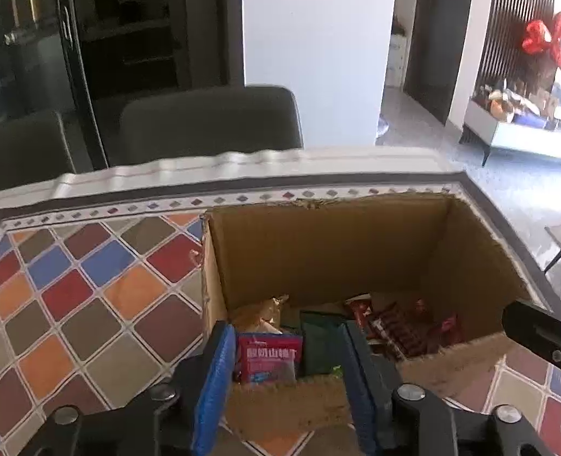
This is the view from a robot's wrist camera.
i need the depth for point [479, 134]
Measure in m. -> about 2.060 m
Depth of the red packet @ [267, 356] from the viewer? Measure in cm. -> about 26.9 cm
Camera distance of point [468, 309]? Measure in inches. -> about 10.8 in
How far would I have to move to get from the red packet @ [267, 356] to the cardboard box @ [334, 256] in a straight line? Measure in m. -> about 0.110 m
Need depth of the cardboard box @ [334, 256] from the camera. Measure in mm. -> about 309 mm
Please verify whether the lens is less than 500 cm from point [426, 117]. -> yes
